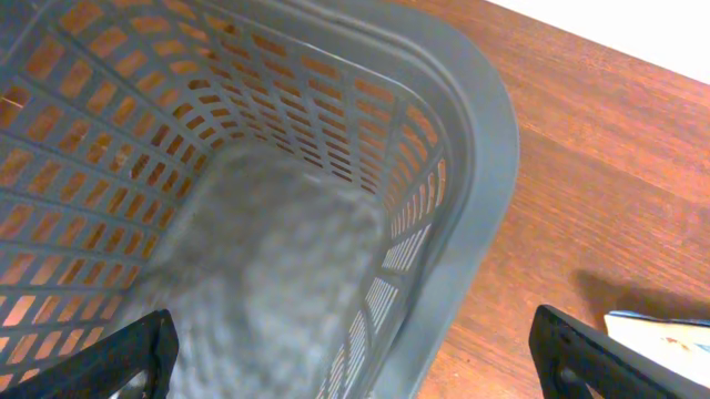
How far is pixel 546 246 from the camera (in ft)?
1.339

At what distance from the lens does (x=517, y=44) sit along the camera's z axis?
46.8 cm

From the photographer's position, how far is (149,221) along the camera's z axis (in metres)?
0.371

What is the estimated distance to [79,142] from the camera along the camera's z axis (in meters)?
0.268

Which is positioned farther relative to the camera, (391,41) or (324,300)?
(324,300)

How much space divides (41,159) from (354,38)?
9.32 inches

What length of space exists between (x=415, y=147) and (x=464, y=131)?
75 millimetres

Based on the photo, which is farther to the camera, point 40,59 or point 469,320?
point 469,320

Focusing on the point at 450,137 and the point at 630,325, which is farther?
the point at 630,325

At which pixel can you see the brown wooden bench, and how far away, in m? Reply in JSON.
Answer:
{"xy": [621, 166], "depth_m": 0.422}

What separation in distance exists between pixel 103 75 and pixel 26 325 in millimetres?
219

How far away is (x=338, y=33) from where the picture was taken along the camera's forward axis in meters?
0.173

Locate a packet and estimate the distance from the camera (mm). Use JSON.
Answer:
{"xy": [666, 331], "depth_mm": 366}

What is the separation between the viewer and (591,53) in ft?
1.495

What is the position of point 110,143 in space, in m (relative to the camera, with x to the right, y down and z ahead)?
(-0.201, -0.047, 0.292)

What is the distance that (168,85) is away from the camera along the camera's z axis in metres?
0.309

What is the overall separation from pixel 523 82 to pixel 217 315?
1.505ft

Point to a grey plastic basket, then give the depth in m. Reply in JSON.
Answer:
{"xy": [488, 145], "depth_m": 0.144}

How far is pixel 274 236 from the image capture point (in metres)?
0.401

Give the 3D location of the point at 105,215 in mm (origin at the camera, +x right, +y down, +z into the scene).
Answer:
(-224, 14, 319)
